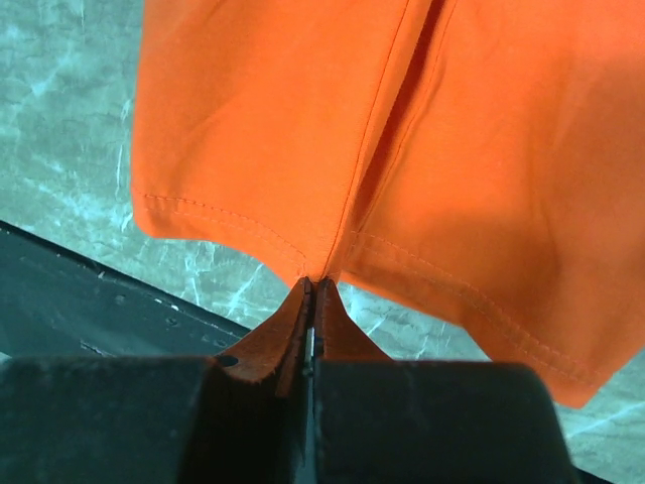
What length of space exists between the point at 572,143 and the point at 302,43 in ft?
0.32

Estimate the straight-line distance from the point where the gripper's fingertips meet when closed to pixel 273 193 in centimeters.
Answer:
4.7

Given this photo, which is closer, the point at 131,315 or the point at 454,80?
the point at 454,80

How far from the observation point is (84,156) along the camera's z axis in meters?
0.20

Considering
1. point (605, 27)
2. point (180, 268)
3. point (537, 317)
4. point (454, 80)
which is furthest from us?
point (180, 268)

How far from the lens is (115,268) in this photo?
0.23 meters

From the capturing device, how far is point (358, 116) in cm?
14.1

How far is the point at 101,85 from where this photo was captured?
176 millimetres

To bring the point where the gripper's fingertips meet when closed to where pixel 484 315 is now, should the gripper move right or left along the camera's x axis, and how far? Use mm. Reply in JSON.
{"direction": "right", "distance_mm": 67}

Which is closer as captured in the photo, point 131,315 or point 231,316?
point 231,316

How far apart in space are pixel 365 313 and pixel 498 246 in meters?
0.07

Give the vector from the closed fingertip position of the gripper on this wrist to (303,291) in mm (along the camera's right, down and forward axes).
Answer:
(-3, -2, -20)

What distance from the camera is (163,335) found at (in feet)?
0.78

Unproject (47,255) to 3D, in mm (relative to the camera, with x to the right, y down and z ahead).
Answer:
(-177, 10, 245)

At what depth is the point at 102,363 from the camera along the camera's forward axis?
0.03 meters

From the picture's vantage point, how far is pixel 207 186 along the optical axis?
0.566ft

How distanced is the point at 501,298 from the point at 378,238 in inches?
2.13

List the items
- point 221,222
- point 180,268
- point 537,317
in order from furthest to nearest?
point 180,268 > point 221,222 > point 537,317

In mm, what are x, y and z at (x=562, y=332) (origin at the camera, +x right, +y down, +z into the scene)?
(88, 35, 149)

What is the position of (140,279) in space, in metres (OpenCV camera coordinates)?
(-0.109, 0.023, 0.227)

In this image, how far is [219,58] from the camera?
0.483 feet

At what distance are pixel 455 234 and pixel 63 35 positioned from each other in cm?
18.7

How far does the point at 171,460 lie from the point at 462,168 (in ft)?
0.44

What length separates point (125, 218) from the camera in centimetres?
20.8

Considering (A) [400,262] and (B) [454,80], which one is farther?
(A) [400,262]

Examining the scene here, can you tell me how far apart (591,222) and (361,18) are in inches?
4.00

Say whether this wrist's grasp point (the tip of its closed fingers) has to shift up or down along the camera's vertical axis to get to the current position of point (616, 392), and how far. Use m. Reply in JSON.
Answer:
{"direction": "down", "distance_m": 0.043}
